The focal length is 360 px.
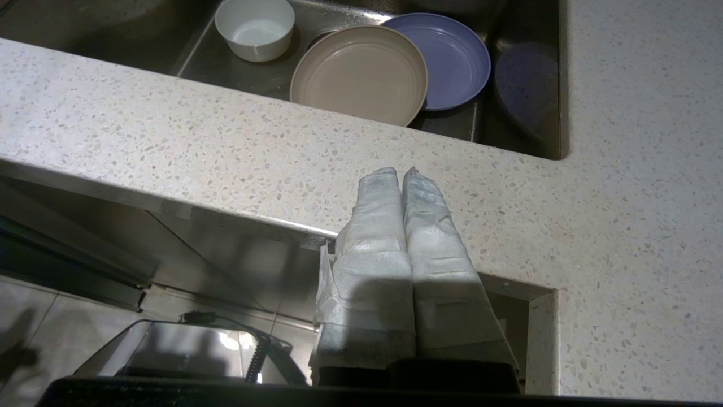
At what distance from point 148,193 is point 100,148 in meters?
0.052

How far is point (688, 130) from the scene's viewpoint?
11.12 inches

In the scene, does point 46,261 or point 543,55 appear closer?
point 543,55

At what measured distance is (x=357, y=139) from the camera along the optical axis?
0.856ft

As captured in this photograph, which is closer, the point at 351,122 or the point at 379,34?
the point at 351,122

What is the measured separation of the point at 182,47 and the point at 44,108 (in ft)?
1.089

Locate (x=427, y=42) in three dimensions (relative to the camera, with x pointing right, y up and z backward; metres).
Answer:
(0.100, 0.259, -0.571)

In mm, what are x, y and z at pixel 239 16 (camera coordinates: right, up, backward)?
(-188, 288, -546)

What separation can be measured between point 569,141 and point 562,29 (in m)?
0.118

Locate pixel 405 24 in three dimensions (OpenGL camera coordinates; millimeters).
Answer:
(67, 294, -582)

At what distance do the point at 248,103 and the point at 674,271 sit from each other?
1.032 ft

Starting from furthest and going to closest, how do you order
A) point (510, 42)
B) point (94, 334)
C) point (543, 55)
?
point (94, 334), point (510, 42), point (543, 55)

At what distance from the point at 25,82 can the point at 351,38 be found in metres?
0.382

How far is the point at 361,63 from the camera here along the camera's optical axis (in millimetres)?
521

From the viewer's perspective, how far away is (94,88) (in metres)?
0.270

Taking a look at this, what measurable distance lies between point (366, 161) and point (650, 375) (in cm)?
21.4

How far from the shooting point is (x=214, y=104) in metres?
0.268

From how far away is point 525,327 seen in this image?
0.250m

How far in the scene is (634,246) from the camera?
241 millimetres

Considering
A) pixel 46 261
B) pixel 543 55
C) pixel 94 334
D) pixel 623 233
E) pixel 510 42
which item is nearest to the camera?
pixel 623 233

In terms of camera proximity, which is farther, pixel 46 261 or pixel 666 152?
pixel 46 261

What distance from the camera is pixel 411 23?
1.907ft

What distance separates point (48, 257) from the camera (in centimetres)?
63.5
